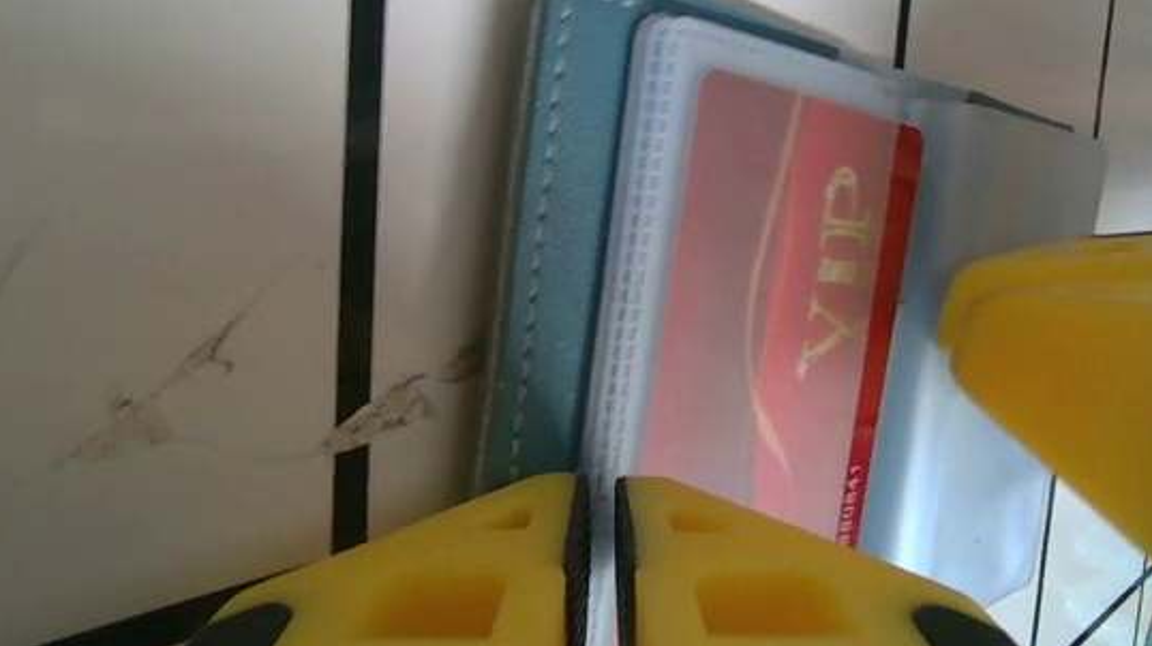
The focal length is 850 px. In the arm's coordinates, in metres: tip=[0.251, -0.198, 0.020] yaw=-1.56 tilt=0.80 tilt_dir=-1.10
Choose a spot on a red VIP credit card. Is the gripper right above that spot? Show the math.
Red VIP credit card: at (778, 268)
Spot straight below the gripper: (601, 512)
Offset right in the picture ≈ 0.029 m
Offset up in the picture ≈ 0.024 m
Picture right, in the arm's axes = (cos(yaw), sin(yaw)) = (cos(-1.56), sin(-1.56)) = (0.011, -1.000)
Picture up, in the arm's axes = (-sin(yaw), cos(yaw)) = (1.000, 0.011)
Move = offset right × picture right + offset up × picture up = 0.029 × (0.011, -1.000) + 0.024 × (1.000, 0.011) = (0.024, -0.029) m
New position = tip + move = (0.251, -0.198) + (0.024, -0.029) = (0.275, -0.227) m
Distance to move = √(0.024² + (-0.029)²) = 0.038 m
Lined up (within 0.02 m)? 0.038 ≥ 0.02, so no
